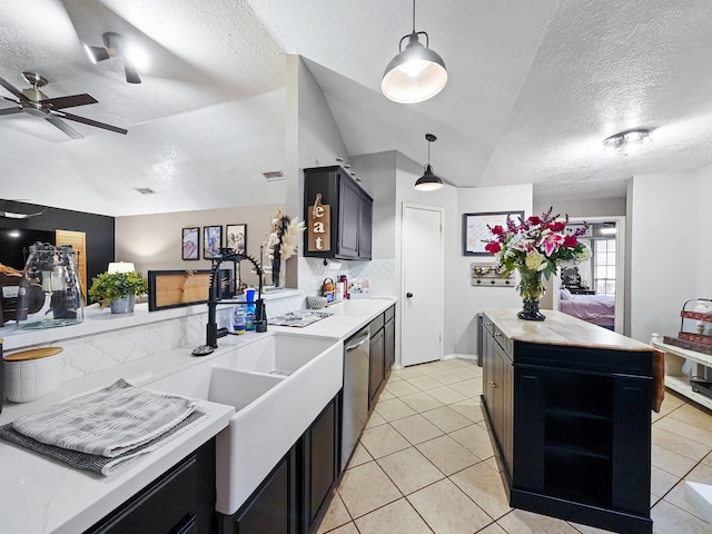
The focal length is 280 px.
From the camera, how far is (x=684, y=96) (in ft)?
6.39

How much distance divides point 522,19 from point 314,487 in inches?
103

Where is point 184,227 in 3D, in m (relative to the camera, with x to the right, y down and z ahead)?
(-3.57, -0.82, 5.80)

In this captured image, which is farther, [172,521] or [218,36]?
[218,36]

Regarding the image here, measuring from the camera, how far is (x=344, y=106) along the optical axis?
305cm

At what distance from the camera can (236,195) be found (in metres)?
5.04

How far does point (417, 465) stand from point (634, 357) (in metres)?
1.40

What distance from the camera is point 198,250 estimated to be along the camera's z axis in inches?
226

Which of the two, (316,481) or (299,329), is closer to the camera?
(316,481)

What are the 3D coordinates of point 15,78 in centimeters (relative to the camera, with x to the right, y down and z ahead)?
(-330, -182, 270)

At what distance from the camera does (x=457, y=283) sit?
404cm

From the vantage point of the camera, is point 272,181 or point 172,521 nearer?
point 172,521

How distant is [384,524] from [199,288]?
5.08 ft

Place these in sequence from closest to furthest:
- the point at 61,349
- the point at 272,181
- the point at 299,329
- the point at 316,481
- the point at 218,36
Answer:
the point at 61,349 < the point at 316,481 < the point at 299,329 < the point at 218,36 < the point at 272,181

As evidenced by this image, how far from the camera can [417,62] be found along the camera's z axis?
4.56 ft

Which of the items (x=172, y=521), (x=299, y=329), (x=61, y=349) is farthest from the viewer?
(x=299, y=329)

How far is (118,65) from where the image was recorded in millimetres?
2588

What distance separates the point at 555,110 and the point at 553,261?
122 centimetres

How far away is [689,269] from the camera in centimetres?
343

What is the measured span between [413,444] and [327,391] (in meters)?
1.19

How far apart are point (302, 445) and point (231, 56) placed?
10.1ft

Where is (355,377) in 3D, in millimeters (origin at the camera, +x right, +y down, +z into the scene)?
(-4, 728, 1837)

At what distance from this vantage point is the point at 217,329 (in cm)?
140
